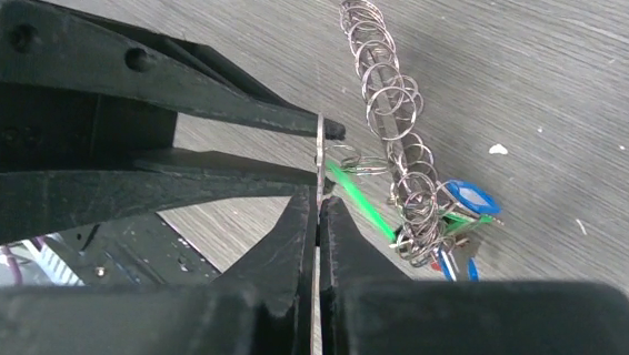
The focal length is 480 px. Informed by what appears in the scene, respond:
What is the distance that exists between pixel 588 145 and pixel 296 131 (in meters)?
0.19

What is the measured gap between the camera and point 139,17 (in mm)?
448

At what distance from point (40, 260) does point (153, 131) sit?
373 mm

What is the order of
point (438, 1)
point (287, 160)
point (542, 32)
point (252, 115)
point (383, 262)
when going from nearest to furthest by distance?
1. point (383, 262)
2. point (252, 115)
3. point (542, 32)
4. point (438, 1)
5. point (287, 160)

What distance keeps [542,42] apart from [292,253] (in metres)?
0.26

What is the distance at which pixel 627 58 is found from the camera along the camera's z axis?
0.872ft

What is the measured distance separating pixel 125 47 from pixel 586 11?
0.26 m

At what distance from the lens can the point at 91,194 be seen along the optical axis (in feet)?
0.50

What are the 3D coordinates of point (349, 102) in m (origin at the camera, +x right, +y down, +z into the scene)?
(0.026, -0.055, 0.345)

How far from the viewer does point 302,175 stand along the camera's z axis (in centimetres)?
18.5

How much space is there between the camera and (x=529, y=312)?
34 mm

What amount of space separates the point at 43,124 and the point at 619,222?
0.933 feet

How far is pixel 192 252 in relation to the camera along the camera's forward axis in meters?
0.41

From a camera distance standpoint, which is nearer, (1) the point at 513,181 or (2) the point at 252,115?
(2) the point at 252,115

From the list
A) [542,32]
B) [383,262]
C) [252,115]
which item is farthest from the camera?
[542,32]

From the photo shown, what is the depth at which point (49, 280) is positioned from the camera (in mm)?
479

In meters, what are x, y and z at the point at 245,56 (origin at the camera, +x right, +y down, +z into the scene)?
(-0.056, -0.100, 0.390)

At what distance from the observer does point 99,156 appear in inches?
6.78

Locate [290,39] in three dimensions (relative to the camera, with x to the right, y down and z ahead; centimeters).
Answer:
(-1.8, -10.9, 37.1)

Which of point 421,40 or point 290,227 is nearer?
point 290,227

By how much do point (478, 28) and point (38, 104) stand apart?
0.850 ft

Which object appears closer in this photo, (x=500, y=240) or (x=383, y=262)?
(x=383, y=262)

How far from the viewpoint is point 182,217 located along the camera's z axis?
412mm
